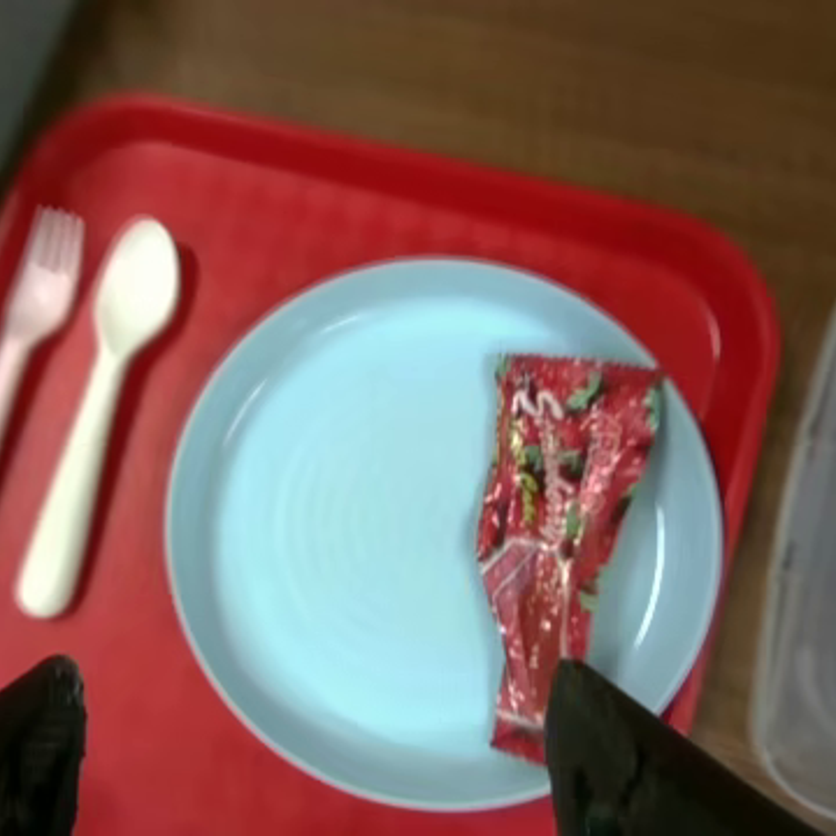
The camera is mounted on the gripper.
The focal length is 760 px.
The gripper-frame move from the fingertips to the red tray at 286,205 is 0.013 metres to the left, 0.021 metres up and 0.246 metres forward.
In this image, the depth of the white utensil at 142,268 is roughly 0.304 metres.
From the end effector fingertips to the plate at 333,453 it is 0.189 metres.
